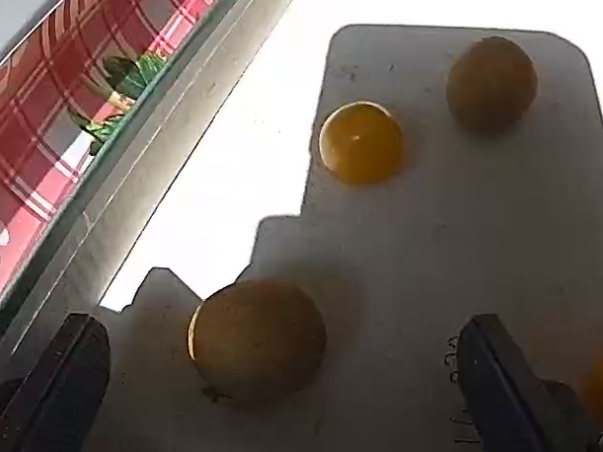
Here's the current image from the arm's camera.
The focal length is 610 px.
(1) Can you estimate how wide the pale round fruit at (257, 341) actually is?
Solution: about 2.6 centimeters
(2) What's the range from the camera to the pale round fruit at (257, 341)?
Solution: about 11.1 centimeters
